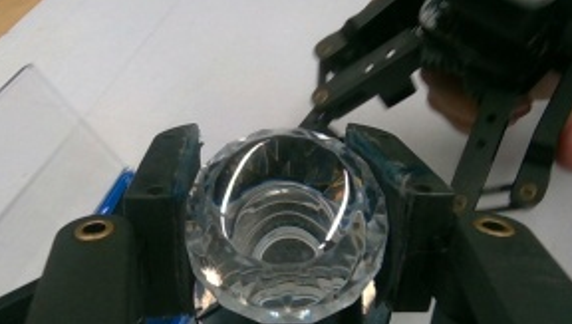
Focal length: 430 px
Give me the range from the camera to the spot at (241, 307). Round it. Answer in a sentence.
The spot at (241, 307) lies at roughly 8 cm from the camera.
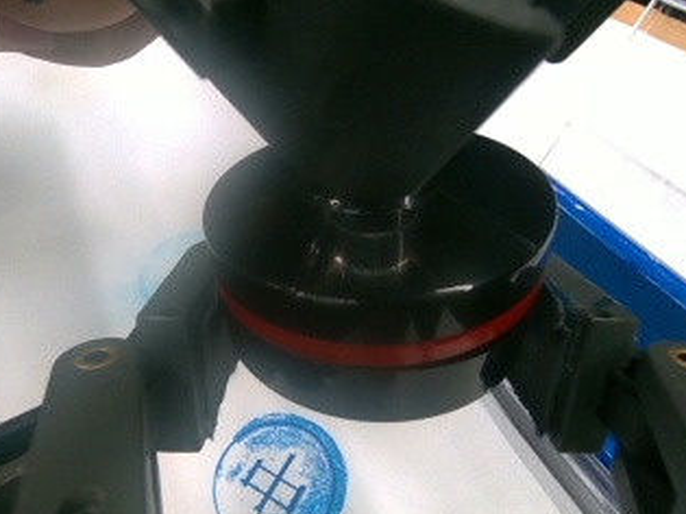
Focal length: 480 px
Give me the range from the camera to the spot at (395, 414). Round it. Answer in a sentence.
The spot at (395, 414) lies at roughly 8 cm from the camera.
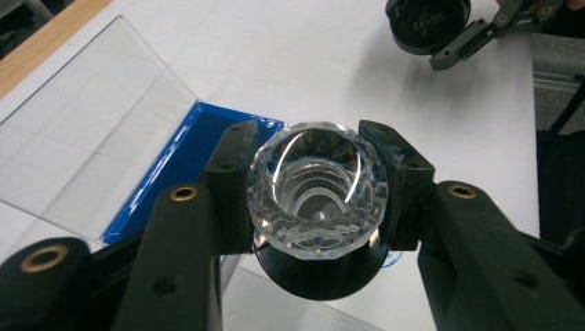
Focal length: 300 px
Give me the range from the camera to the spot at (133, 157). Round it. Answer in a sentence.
The spot at (133, 157) lies at roughly 26 cm from the camera.
